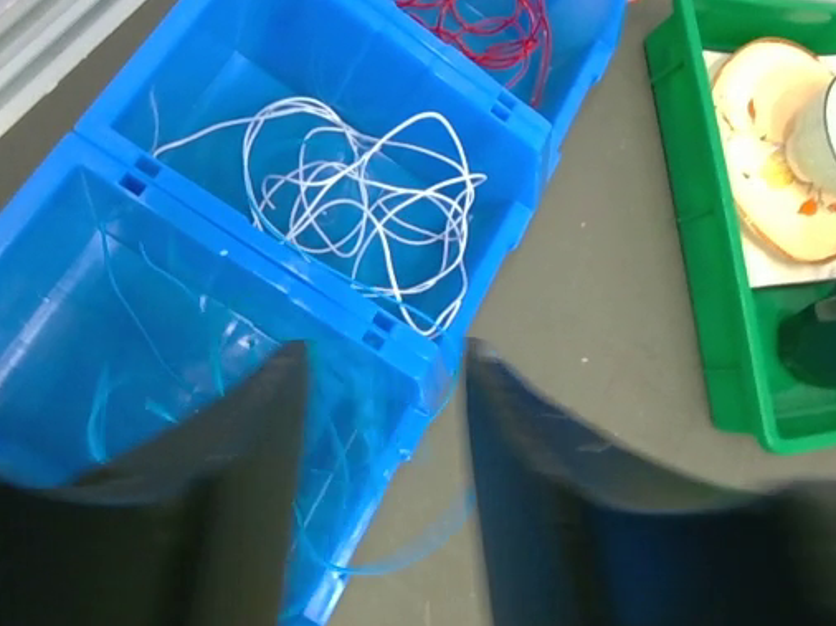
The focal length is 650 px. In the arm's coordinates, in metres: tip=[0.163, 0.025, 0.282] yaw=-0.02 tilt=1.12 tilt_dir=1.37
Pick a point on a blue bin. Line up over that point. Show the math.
Blue bin: at (103, 311)
Where the gripper would land: (233, 393)
Error right in the picture: about -0.079 m
Error up in the picture: about 0.047 m
Picture right, in the arm's axes = (cos(yaw), sin(yaw)) = (cos(-0.02), sin(-0.02)) = (1.000, -0.020)
Picture up, in the arm's axes = (-sin(yaw), cos(yaw)) = (0.020, 1.000)
Move = error right * picture right + error up * picture up = -0.079 * (1.000, -0.020) + 0.047 * (0.020, 1.000) = (-0.078, 0.049) m
New position = tip + move = (0.163, 0.025) + (-0.078, 0.049) = (0.085, 0.074) m
Distance to move = sqrt((-0.078)^2 + 0.049^2) = 0.092 m
Lined up to begin with (within 0.02 m)? 0.092 >= 0.02, so no
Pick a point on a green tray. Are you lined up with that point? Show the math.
Green tray: at (754, 395)
Where the gripper would land: (233, 393)
Error right in the picture: about 0.361 m
Error up in the picture: about 0.000 m
Picture right, in the arm's axes = (cos(yaw), sin(yaw)) = (cos(-0.02), sin(-0.02)) = (1.000, -0.020)
Picture up, in the arm's axes = (-sin(yaw), cos(yaw)) = (0.020, 1.000)
Move = error right * picture right + error up * picture up = 0.361 * (1.000, -0.020) + 0.000 * (0.020, 1.000) = (0.361, -0.007) m
New position = tip + move = (0.163, 0.025) + (0.361, -0.007) = (0.524, 0.018) m
Distance to move = sqrt(0.361^2 + (-0.007)^2) = 0.361 m
Lined up (within 0.02 m)? 0.361 >= 0.02, so no
